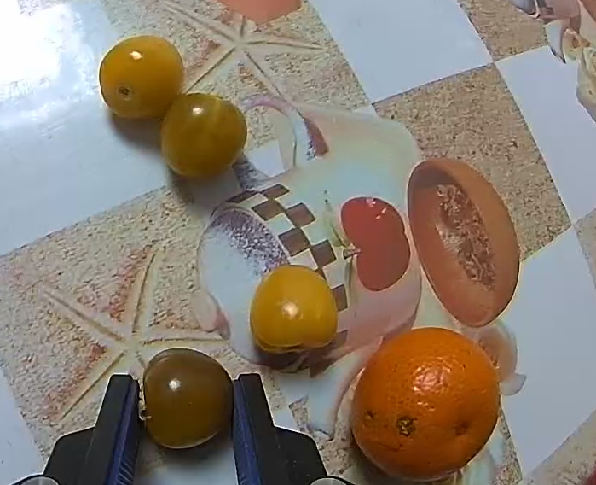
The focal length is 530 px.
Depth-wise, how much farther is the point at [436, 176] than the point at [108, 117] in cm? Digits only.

3.0

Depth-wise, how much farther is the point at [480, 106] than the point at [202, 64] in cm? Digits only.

3.0

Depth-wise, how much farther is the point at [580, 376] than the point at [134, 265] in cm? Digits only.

4.2

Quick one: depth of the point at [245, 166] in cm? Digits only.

14.2

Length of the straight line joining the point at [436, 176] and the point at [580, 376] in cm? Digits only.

9.2

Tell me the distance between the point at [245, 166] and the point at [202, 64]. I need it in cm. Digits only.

3.3

